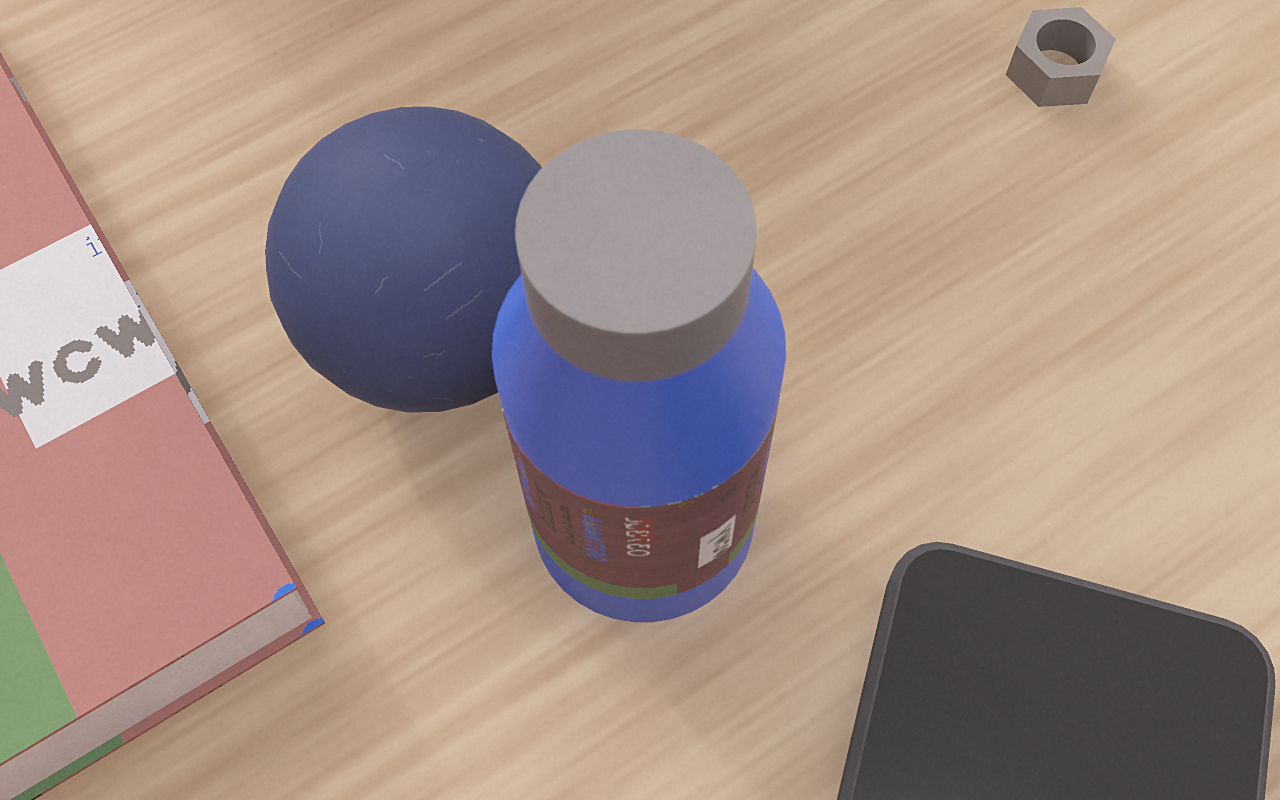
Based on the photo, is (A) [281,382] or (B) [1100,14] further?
(B) [1100,14]

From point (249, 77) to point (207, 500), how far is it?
0.12 meters

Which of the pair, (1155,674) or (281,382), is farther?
(281,382)

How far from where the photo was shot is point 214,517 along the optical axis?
0.23 meters

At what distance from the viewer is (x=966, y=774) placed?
0.22m

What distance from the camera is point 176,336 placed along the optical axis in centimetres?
27.1

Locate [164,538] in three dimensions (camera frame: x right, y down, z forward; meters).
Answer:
(-0.083, 0.024, 0.229)

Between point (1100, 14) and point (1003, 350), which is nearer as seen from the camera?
point (1003, 350)

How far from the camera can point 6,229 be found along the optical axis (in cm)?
25.7

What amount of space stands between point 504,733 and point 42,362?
11.0 centimetres

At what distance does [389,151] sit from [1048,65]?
0.15m

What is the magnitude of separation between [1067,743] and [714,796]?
6.2cm

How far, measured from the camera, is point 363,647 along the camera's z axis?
242 millimetres

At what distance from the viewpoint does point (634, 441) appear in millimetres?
176

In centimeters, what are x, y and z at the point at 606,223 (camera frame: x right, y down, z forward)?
(-0.4, -2.2, 16.3)

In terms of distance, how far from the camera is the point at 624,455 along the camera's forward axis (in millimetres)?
178

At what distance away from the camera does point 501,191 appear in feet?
0.74
